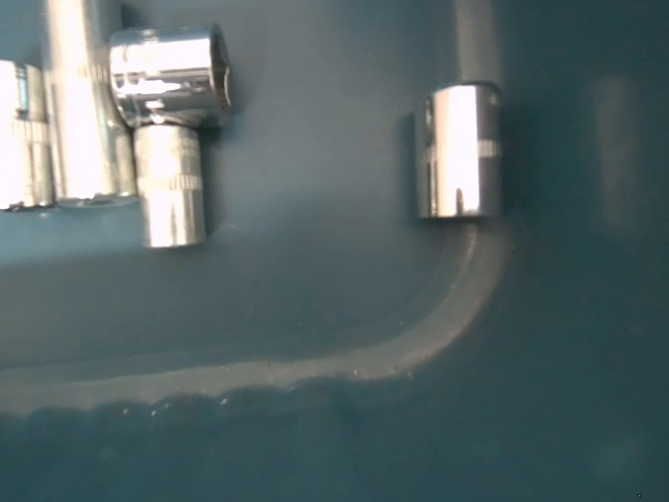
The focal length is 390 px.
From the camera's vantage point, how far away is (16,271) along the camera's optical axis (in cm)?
9.0

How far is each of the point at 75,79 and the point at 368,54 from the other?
0.07 meters

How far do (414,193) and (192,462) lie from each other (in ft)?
0.24

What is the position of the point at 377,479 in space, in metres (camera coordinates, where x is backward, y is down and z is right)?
(-0.067, 0.036, 0.007)

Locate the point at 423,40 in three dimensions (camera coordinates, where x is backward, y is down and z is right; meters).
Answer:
(-0.096, -0.048, 0.021)

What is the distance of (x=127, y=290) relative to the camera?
0.303 feet

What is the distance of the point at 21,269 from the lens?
9.0cm

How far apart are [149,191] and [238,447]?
0.06 meters

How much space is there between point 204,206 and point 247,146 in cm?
1.7

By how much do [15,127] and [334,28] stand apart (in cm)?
7.8

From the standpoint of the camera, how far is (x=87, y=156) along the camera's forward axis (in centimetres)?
8.5

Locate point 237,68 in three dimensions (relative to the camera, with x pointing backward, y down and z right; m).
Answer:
(-0.093, -0.042, -0.024)

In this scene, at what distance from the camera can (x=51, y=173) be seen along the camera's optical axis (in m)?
0.09

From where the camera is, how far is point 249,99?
0.306 ft

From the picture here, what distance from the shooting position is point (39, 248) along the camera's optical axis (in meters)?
0.09

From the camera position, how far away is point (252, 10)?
0.09 meters

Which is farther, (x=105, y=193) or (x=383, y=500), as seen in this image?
(x=105, y=193)

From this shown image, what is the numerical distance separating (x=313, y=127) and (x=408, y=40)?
30mm

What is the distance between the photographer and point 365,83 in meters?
0.10

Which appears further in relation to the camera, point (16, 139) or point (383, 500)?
point (16, 139)
